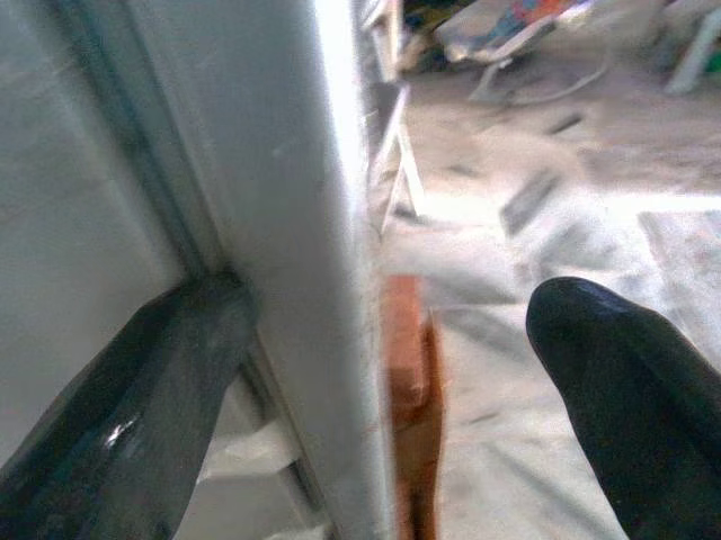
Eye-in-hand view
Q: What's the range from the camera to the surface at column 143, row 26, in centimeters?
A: About 6.4 centimeters.
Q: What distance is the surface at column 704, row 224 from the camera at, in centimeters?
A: About 122.8 centimeters.
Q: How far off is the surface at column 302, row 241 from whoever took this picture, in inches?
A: About 3.4 inches.
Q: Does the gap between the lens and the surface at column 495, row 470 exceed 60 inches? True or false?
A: False.
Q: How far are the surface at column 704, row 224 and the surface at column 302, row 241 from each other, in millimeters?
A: About 1475 millimeters.
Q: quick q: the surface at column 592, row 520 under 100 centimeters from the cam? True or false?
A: True.
